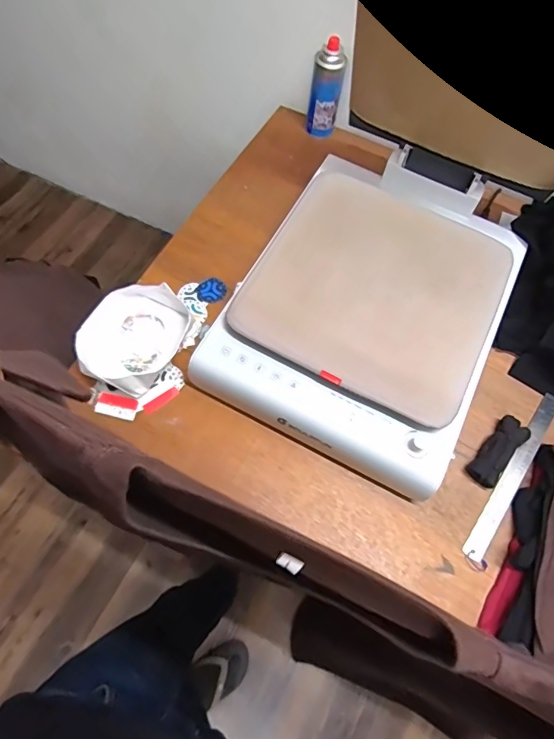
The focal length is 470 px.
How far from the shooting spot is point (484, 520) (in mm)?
736

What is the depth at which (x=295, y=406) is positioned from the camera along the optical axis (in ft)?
2.412

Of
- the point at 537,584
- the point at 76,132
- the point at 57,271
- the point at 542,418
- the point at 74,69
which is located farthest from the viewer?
the point at 76,132

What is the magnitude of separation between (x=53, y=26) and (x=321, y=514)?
162.0 cm

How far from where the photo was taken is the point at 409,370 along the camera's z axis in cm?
74.2

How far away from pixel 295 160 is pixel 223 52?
946 mm

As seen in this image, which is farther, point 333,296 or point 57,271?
point 57,271

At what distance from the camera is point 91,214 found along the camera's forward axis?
194.1 cm

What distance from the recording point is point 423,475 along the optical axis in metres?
0.685

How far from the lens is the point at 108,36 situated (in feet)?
4.801

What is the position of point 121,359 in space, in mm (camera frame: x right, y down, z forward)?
(-265, -18, 799)

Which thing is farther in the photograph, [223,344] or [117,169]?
[117,169]

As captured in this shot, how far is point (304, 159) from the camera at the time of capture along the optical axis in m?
1.065

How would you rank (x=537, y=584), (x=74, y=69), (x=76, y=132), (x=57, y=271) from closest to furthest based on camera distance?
(x=537, y=584), (x=57, y=271), (x=74, y=69), (x=76, y=132)

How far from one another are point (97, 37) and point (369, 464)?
1.568m

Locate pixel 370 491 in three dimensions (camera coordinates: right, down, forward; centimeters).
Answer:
(14.9, 19.5, 74.9)

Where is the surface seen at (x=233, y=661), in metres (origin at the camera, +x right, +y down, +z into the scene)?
(-0.119, 0.808, 1.297)

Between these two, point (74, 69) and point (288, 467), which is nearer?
point (288, 467)

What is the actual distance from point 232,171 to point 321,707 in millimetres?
1387

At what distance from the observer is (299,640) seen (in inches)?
30.17

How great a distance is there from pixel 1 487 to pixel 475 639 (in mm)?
1588

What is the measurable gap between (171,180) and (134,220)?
222mm

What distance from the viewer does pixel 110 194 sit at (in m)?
1.947
